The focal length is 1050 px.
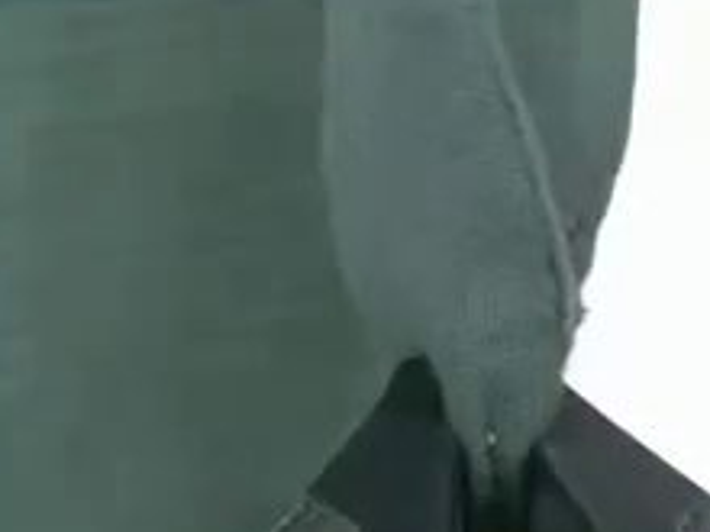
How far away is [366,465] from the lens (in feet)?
0.267

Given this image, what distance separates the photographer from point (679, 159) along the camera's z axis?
0.157 metres

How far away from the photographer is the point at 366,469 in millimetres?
81

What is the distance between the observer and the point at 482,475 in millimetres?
90

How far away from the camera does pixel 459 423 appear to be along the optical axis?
91 millimetres

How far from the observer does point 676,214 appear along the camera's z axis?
0.156 m

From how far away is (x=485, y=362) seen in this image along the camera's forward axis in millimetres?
100
